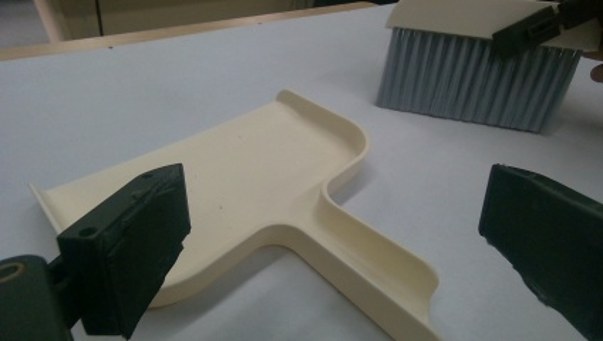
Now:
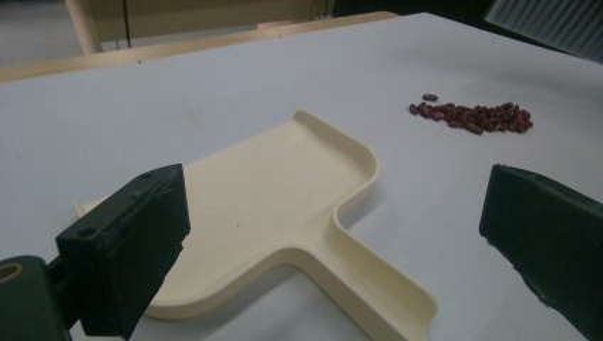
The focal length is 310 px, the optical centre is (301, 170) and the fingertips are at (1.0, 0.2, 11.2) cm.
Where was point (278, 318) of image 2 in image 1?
[266, 301]
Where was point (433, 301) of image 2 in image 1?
[434, 275]
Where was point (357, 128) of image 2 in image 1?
[343, 108]
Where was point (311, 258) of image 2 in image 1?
[301, 234]
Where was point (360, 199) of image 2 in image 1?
[350, 175]
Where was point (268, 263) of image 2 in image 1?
[253, 242]
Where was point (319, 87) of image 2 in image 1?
[302, 70]
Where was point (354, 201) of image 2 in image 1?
[344, 177]
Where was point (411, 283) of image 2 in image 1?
[410, 256]
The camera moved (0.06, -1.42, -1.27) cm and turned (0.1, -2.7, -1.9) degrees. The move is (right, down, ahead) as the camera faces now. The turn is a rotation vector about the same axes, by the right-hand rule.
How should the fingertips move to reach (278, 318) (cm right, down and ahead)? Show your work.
Same point in image 1: (266, 301)
Lens distortion: small
Corrected for the turn = (266, 301) rotated by (-0.1, 2.7, 1.9) degrees = (276, 300)
Parallax in y = 300 − 318 = -18 px
Pixels from centre = 300 − 170 = 130 px
Depth = (focal length × move down − pixels from centre × move ahead) ÷ parallax = (310 × (-1.42) − 130 × (-1.27)) ÷ (-18) = (-440.2 − (-165.1)) ÷ (-18) = -275.1 ÷ (-18) = 15.3 cm
Right of the camera = (x − centre x) × depth ÷ focal length = (278 − 301) × 15.3 ÷ 310 = -1.1 cm
Down from the camera = (y − centre y) × depth ÷ focal length = (318 − 170) × 15.3 ÷ 310 = 7.3 cm
From the fingertips = (right, down, depth) − fingertips = (-1.1, 7.3, 15.3) − (1.0, 0.2, 11.2) = (-2.1, 7.1, 4.1) cm
Would closing now pinch that exact spot? no
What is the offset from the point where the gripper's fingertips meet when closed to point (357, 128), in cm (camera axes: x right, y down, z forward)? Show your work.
Same point in image 1: (343, 108)
Lens distortion: small
Corrected for the turn = (343, 108) rotated by (-0.1, 2.7, 1.9) degrees = (360, 110)
Parallax in y = 110 − 128 = -18 px
Pixels from centre = 110 − 170 = -60 px
Depth = (focal length × move down − pixels from centre × move ahead) ÷ parallax = (310 × (-1.42) − (-60) × (-1.27)) ÷ (-18) = (-440.2 − 76.2) ÷ (-18) = -516.4 ÷ (-18) = 28.7 cm
Right of the camera = (x − centre x) × depth ÷ focal length = (357 − 301) × 28.7 ÷ 310 = 5.2 cm
Down from the camera = (y − centre y) × depth ÷ focal length = (128 − 170) × 28.7 ÷ 310 = -3.9 cm
From the fingertips = (right, down, depth) − fingertips = (5.2, -3.9, 28.7) − (1.0, 0.2, 11.2) = (4.2, -4.1, 17.5) cm
Would closing now pinch that exact spot? no
